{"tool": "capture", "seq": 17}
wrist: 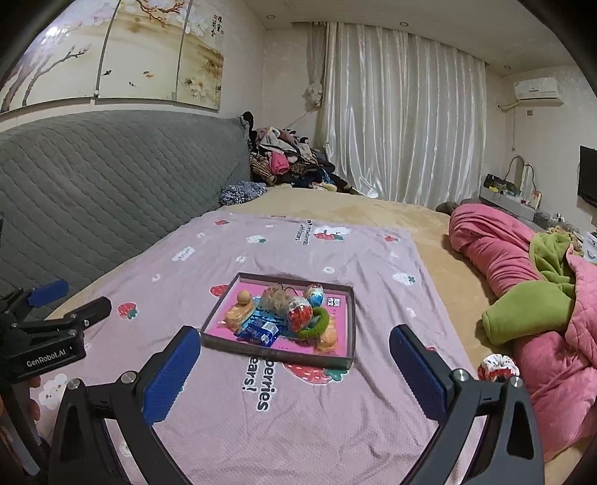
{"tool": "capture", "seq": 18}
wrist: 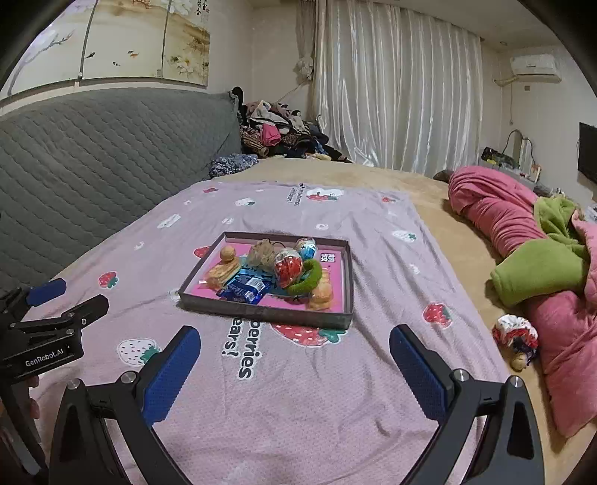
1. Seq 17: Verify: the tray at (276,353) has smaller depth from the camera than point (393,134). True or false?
true
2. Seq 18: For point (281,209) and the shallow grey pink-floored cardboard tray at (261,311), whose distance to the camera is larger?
point (281,209)
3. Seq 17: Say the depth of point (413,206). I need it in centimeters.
approx. 151.8 centimeters
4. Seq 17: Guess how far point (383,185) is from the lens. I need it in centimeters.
approx. 245.6 centimeters
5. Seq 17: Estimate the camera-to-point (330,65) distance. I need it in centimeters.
approx. 192.0 centimeters
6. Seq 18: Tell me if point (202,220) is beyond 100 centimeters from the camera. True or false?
false
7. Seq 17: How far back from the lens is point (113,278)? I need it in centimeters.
approx. 54.7 centimeters
